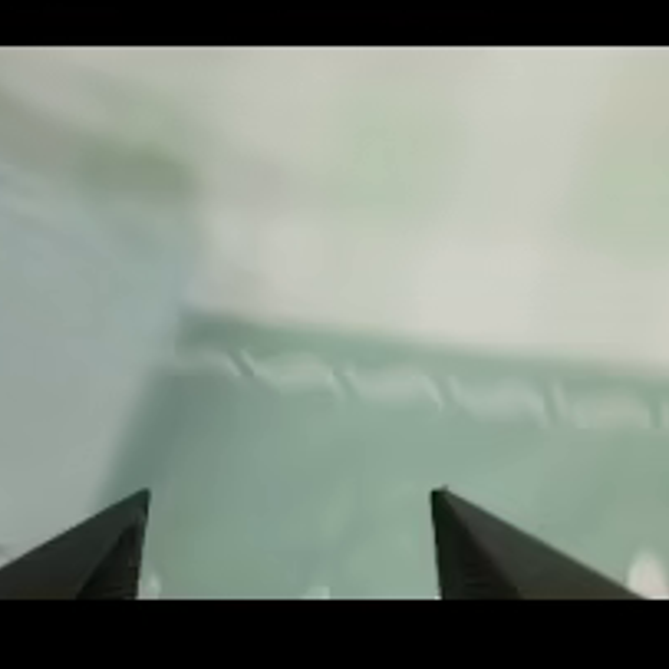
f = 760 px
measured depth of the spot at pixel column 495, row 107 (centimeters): 25.8
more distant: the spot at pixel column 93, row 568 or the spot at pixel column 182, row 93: spot at pixel column 182, row 93
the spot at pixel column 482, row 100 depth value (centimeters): 25.8
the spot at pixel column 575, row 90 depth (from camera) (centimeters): 25.6
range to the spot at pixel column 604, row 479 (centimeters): 29.4
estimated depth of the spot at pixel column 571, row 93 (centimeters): 25.6
